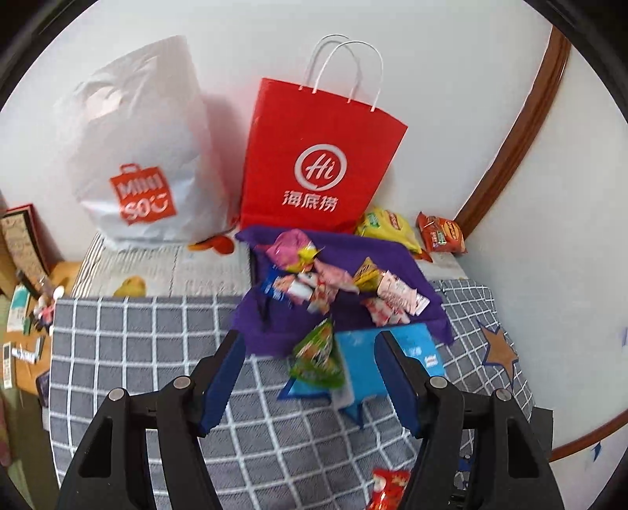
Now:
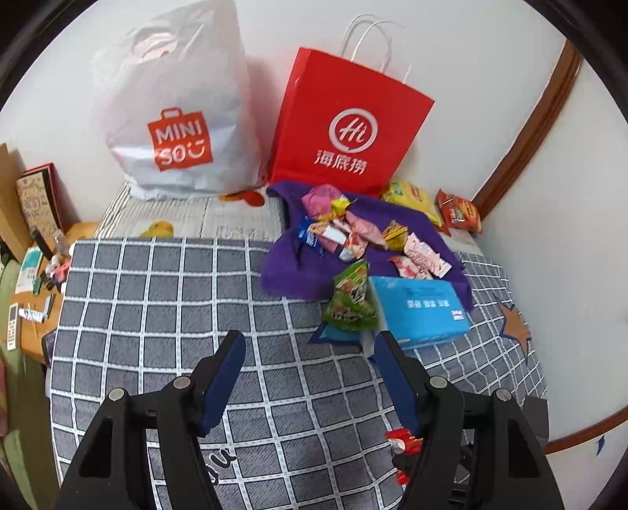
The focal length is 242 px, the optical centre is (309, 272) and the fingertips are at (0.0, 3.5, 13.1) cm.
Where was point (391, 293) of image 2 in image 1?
[357, 351]
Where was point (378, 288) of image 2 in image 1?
[343, 346]
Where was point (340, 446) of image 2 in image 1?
[310, 493]
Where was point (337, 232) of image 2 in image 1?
[302, 287]
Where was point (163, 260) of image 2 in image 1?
[136, 321]
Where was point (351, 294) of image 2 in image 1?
[313, 360]
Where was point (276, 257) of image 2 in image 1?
[243, 318]
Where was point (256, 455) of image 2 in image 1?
[233, 501]
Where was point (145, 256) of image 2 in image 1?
[120, 318]
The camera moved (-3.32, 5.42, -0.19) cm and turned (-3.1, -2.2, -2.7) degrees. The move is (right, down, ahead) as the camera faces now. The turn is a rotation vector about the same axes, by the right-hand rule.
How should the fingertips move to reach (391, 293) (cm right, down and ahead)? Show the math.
Same point in image 1: (357, 351)
Lens distortion: small
With the camera's turn undone = (357, 351) rotated by (3.1, 2.2, 2.7) degrees = (362, 340)
Shift in y = 340 - 293 = 47 px
Pixels from centre = 340 - 272 = 68 px
Depth = (focal length * move down - pixels from centre * move ahead) / shift = (242 * 5.42 - 68 * (-0.19)) / 47 = (1311.64 - (-12.92)) / 47 = 1324.56 / 47 = 28.2 cm
Right of the camera: about 9.9 cm
Down from the camera: about 2.6 cm
Offset = (right, down, depth) - fingertips = (9.9, 2.6, 28.2) - (0.0, 3.5, 13.1) = (9.9, -0.9, 15.1) cm
Between the fingers? no
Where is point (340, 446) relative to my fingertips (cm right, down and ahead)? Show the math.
Same point in image 1: (310, 493)
Lens distortion: too large to triangulate
Estimated depth: about 19.4 cm
Right of the camera: about 3.0 cm
Down from the camera: about 17.4 cm
Offset = (right, down, depth) - fingertips = (3.0, 17.4, 19.4) - (0.0, 3.5, 13.1) = (3.0, 13.9, 6.3) cm
Between the fingers? no
